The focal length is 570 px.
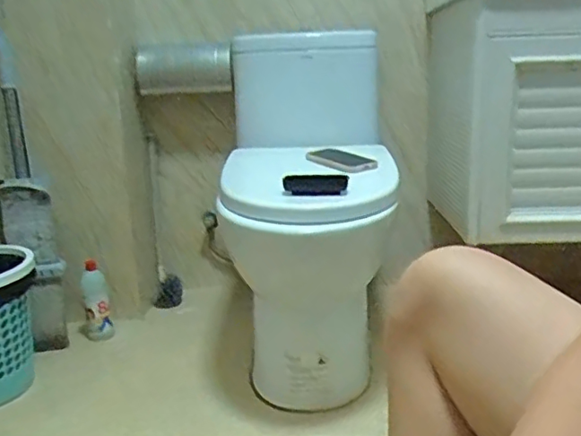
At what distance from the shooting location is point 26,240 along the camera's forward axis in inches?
48.90

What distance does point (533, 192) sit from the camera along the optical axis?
1.128 metres

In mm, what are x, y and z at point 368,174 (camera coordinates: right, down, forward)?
(151, -84, 1113)

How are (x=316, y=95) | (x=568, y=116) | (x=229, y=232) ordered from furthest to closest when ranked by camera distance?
(x=316, y=95) > (x=229, y=232) > (x=568, y=116)

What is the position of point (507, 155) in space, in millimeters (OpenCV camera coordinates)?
(421, -121, 1110)

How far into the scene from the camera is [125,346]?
4.390 ft

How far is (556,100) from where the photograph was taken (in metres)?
1.092

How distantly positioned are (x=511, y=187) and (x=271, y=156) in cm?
49.5

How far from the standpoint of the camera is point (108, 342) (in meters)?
1.318

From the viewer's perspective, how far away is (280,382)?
3.657ft

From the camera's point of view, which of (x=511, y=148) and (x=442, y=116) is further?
(x=442, y=116)

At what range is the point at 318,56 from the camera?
1473 millimetres

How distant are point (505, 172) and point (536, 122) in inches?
4.41

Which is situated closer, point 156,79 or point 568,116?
point 568,116

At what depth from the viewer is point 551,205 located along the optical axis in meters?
1.130

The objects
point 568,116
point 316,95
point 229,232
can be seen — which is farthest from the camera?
point 316,95

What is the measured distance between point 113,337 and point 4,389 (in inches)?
10.04

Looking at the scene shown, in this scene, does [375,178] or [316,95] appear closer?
[375,178]

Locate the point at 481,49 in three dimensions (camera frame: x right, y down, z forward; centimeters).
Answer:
(35.1, -30.9, 105.5)

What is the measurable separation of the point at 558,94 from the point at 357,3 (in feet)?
1.984

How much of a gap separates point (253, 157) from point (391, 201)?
0.360 meters

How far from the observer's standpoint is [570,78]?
1077 millimetres

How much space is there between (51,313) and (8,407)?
0.693ft
